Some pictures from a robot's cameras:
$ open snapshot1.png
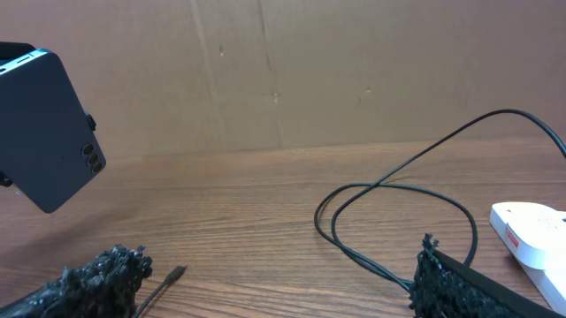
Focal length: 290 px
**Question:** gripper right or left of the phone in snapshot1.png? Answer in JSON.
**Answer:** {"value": "right"}

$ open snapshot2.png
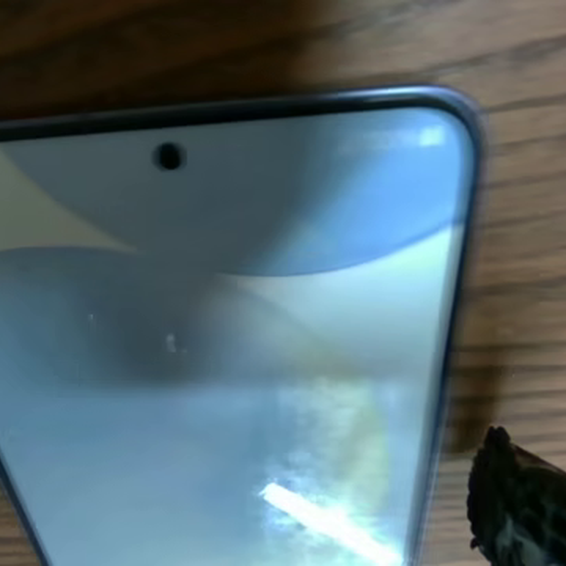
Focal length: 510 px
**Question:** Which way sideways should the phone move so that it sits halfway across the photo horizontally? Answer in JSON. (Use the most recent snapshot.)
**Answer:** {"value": "right"}

